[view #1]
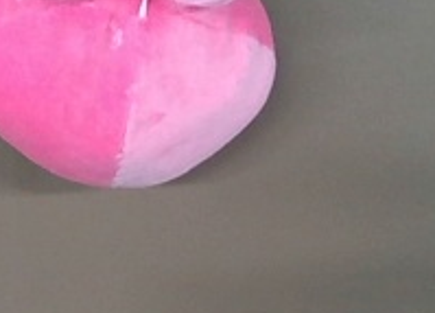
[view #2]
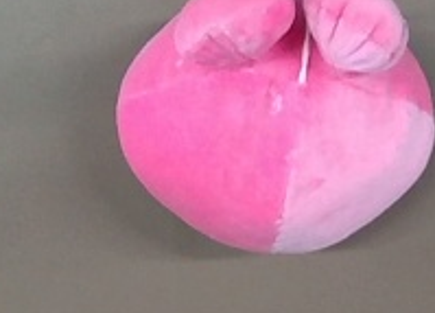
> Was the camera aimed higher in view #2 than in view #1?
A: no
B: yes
B
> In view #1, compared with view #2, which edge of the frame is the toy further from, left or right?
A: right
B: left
A
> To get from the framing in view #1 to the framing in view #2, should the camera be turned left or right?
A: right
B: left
B
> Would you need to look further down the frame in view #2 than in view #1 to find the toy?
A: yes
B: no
A
